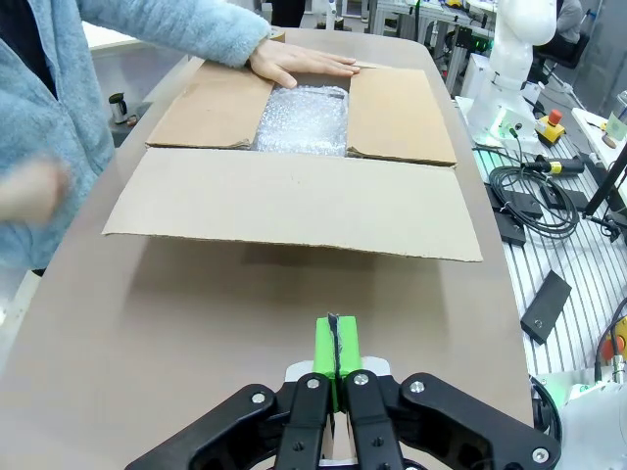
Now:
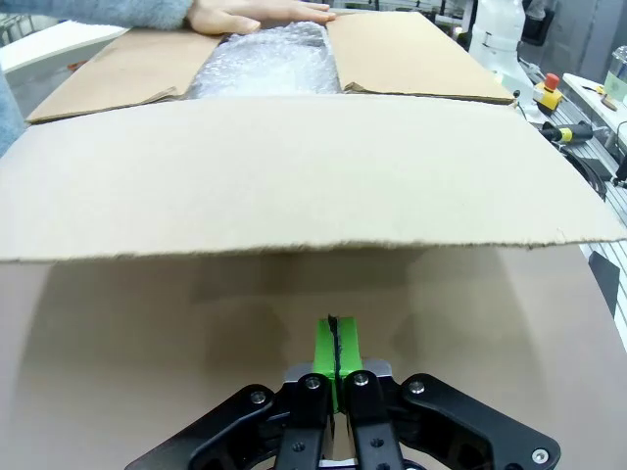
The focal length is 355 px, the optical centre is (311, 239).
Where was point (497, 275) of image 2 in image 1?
[432, 271]
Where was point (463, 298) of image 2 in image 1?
[405, 281]
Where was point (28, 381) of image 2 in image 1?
[133, 302]
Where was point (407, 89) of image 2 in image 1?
[385, 153]
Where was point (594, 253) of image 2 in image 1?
[551, 272]
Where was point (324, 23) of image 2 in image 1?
[350, 77]
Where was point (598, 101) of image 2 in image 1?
[598, 137]
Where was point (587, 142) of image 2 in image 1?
[578, 175]
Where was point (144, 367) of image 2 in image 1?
[214, 297]
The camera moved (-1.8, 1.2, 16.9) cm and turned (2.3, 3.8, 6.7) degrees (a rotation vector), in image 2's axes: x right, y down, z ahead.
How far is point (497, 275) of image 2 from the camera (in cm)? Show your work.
Match in image 1: (432, 271)
Lens distortion: too large to triangulate
Depth by eye ≈ 24.0 cm
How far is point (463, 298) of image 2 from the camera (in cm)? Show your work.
Match in image 1: (405, 281)
Lens distortion: too large to triangulate
Depth by eye ≈ 22.8 cm
